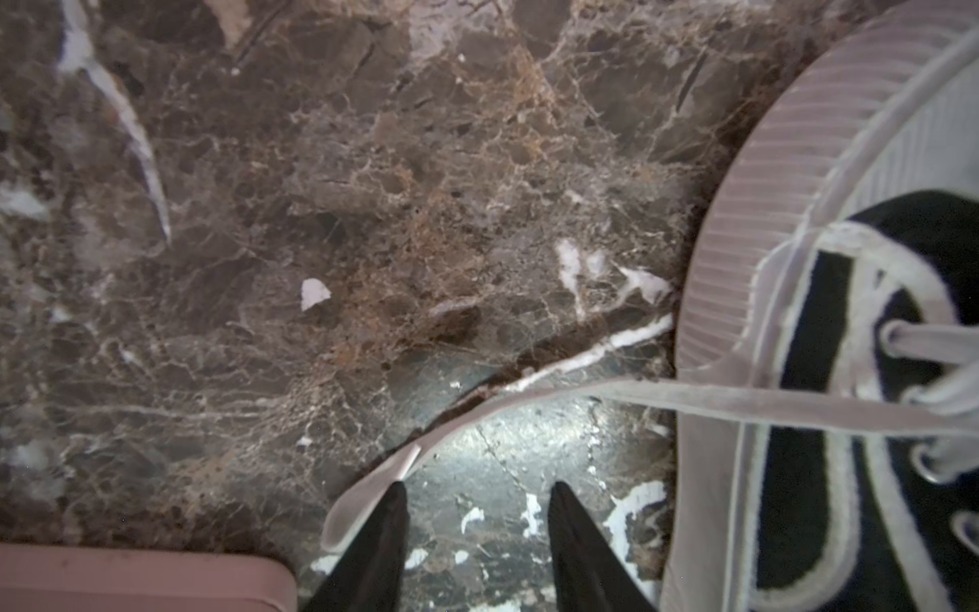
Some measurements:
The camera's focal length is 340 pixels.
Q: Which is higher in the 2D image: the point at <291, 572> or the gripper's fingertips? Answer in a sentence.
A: The gripper's fingertips are higher in the 2D image.
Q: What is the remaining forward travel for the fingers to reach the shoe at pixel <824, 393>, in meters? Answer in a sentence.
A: Looking down the gripper's axis, the fingertips are behind the shoe at pixel <824, 393> by 0.006 m.
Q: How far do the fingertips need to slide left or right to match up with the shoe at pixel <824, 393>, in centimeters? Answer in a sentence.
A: Centering the tool tip on the shoe at pixel <824, 393> calls for a sideways translation of 9.0 cm to the right.
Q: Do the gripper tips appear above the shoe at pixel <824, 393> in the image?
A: No.
